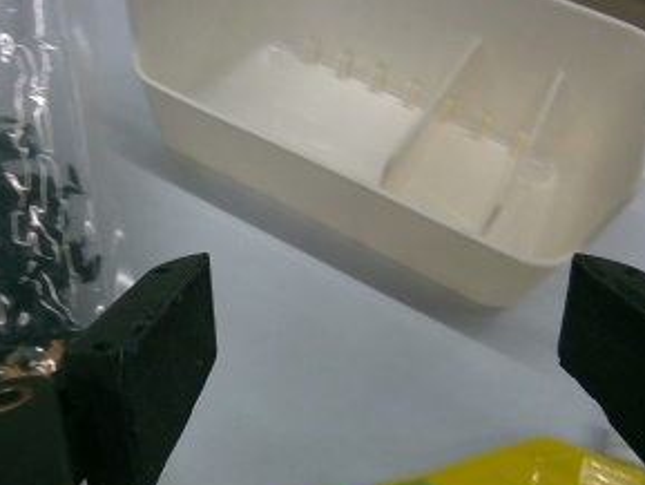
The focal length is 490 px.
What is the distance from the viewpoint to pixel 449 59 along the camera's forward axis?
287 mm

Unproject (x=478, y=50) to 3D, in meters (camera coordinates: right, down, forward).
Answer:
(0.090, -0.110, 0.275)

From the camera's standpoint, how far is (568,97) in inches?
10.39

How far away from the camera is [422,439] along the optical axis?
0.624ft

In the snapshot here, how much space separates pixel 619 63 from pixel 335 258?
0.576ft

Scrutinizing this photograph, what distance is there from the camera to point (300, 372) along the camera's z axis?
202 millimetres

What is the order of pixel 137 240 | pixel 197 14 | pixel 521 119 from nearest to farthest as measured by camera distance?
pixel 137 240 → pixel 197 14 → pixel 521 119

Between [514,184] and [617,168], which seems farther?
[514,184]

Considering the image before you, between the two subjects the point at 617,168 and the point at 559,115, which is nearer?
the point at 617,168

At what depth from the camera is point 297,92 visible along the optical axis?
0.314 meters

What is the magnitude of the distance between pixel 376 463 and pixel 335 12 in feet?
0.852

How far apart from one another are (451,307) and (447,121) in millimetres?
135

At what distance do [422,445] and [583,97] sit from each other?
20.3 centimetres

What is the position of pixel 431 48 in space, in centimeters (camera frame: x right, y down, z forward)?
(6.6, -11.7, 28.9)

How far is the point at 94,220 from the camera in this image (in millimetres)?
235

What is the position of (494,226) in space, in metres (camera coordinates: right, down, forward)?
(0.095, -0.009, 0.263)

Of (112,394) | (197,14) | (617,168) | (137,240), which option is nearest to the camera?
(112,394)

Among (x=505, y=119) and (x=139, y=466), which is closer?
(x=139, y=466)

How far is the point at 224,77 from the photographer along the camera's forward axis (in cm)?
30.7

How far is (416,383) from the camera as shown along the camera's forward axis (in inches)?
8.05

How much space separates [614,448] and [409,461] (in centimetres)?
8.1

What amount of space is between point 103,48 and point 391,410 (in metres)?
0.289

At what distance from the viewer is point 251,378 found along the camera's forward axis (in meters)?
0.198
